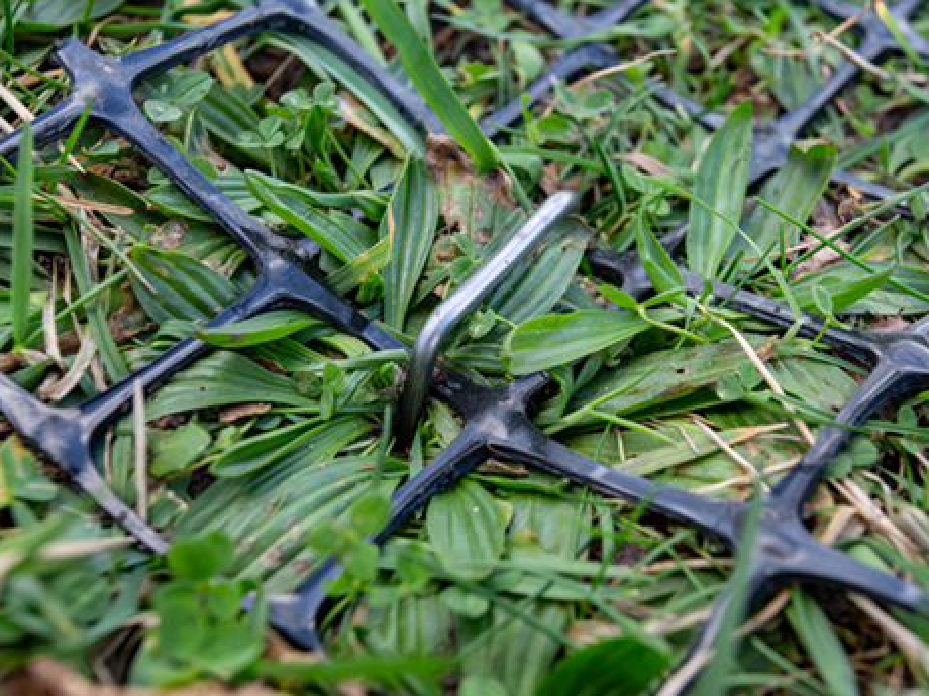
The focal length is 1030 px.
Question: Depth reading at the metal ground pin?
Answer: 17.7 cm

